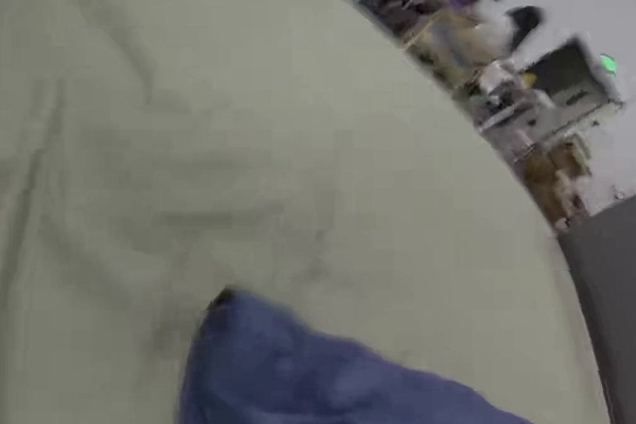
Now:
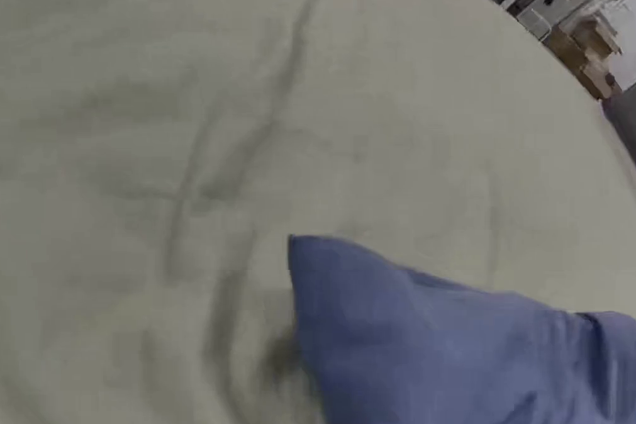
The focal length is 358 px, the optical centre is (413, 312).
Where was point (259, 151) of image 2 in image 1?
[314, 285]
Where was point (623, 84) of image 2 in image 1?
[588, 207]
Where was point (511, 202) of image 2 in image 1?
[456, 334]
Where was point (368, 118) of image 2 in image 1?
[375, 265]
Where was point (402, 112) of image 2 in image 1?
[396, 261]
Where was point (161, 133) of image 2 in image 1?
[259, 257]
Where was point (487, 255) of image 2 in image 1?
[433, 371]
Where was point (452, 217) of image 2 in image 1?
[416, 343]
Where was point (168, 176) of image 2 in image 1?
[264, 291]
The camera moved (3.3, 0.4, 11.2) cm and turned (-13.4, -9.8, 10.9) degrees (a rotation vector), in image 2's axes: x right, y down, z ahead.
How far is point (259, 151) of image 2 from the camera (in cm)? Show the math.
Match in image 1: (314, 285)
Lens distortion: too large to triangulate
Estimated depth ≈ 14.4 cm
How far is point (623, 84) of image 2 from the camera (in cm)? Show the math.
Match in image 1: (588, 207)
Lens distortion: too large to triangulate
Estimated depth ≈ 524.7 cm
